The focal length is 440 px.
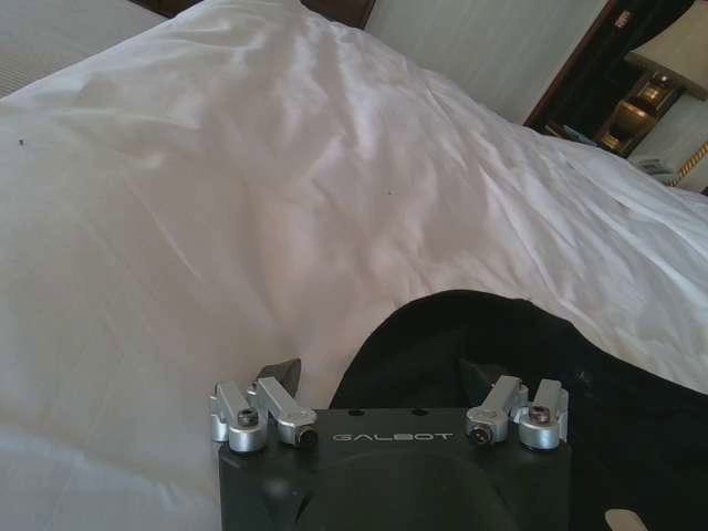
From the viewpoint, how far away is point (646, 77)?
2.258 metres

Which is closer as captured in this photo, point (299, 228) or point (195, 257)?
point (195, 257)

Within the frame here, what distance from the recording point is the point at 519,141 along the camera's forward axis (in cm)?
112.9

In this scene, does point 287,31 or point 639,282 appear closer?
point 639,282

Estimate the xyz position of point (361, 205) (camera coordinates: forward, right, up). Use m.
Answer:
(0.378, 0.005, 0.057)

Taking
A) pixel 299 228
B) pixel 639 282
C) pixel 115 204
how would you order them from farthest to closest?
pixel 639 282 > pixel 299 228 > pixel 115 204

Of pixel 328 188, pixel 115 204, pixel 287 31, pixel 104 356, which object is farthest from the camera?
pixel 287 31

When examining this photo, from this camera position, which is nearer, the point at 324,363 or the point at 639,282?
the point at 324,363

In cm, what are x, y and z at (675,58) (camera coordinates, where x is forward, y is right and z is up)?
(195.2, 144.4, 96.1)

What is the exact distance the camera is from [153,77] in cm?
32.6

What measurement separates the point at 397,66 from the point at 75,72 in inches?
35.37

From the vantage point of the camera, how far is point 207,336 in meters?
0.183

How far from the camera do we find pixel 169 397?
15.4cm

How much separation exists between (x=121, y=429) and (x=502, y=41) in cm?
359.6

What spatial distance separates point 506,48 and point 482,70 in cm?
20.8

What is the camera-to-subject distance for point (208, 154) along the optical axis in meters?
0.289

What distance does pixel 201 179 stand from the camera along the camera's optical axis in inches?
10.28

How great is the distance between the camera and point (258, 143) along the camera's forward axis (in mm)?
353

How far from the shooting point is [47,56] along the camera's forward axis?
0.688 metres

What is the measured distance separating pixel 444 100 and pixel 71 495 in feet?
3.623

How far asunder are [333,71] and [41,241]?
2.108ft

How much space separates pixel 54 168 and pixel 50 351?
0.097m

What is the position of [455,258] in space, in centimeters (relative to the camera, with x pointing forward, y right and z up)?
(39.6, 9.1, 1.2)
